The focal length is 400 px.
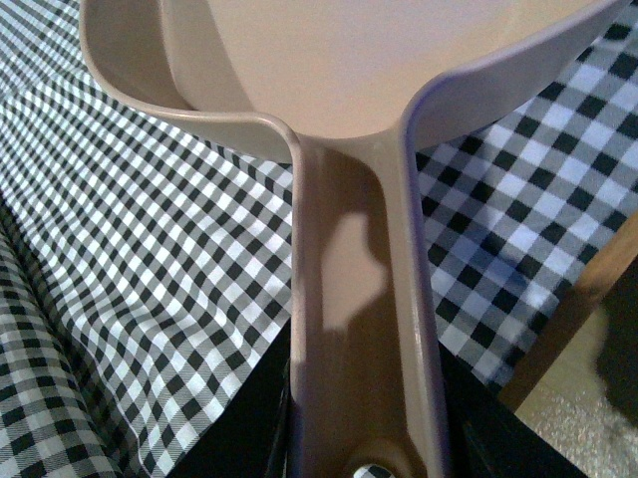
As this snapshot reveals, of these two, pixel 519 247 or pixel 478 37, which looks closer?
pixel 478 37

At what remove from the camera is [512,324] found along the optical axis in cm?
19.9

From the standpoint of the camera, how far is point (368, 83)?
0.18 metres

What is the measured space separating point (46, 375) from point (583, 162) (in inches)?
13.91

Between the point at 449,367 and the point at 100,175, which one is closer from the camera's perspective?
the point at 449,367

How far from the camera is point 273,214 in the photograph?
0.28 metres

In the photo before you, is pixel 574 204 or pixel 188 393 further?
pixel 188 393

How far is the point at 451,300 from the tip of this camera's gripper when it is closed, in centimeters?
12.2

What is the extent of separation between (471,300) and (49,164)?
470 mm

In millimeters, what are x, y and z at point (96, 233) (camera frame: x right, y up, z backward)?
(-204, 10, -363)

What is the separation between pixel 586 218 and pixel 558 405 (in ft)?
1.60

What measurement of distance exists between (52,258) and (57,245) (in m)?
0.01

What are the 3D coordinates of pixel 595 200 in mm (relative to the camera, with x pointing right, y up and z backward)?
(136, 22, -194)

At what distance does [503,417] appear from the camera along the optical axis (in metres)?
0.07

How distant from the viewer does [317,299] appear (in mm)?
90

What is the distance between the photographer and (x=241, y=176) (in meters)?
0.30

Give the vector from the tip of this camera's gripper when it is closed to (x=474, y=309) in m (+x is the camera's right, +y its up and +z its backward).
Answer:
(0.071, -0.012, -0.102)

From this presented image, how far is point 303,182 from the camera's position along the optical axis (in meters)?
0.10

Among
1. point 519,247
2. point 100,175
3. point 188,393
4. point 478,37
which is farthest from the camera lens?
point 100,175

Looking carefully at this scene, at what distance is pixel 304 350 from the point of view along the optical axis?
0.08 metres

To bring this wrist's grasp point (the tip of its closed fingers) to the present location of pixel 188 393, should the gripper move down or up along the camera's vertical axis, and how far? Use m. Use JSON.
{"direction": "down", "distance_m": 0.074}

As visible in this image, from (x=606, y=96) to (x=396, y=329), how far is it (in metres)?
0.18

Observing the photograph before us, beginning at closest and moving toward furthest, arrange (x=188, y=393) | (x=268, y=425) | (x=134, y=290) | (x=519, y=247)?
(x=268, y=425)
(x=519, y=247)
(x=188, y=393)
(x=134, y=290)

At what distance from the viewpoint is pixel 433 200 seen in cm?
22.5

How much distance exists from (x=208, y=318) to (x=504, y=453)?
238 mm

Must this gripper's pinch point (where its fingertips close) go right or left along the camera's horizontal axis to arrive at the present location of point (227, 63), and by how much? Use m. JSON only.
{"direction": "left", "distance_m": 0.057}

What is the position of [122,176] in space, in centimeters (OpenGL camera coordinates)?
(-18.5, 6.4, -37.3)
